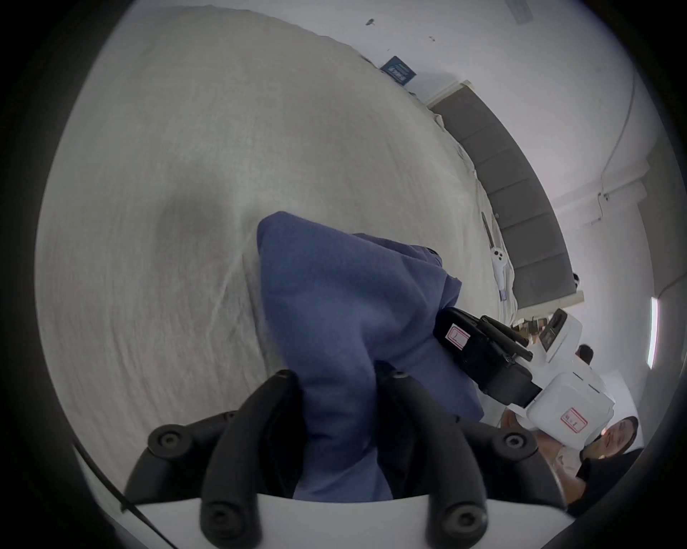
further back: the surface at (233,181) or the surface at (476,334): surface at (476,334)
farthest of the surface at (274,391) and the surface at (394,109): surface at (394,109)
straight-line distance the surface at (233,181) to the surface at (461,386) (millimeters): 231
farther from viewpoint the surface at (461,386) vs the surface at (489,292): surface at (489,292)
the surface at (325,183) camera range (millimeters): 154
